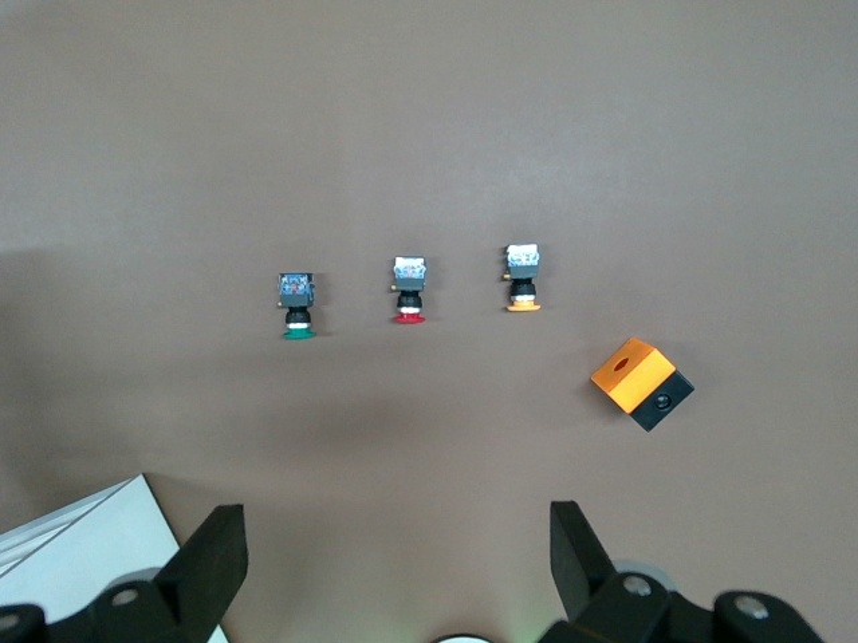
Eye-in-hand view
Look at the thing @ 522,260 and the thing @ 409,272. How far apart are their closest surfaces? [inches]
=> around 4 inches
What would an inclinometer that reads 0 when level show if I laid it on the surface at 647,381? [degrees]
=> around 4 deg
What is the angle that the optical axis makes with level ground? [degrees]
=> around 81 deg
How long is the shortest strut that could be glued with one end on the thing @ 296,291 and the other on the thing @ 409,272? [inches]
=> around 4 inches
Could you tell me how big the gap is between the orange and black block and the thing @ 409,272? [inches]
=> around 8 inches
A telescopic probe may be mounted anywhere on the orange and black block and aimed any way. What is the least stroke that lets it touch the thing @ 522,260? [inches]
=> around 4 inches
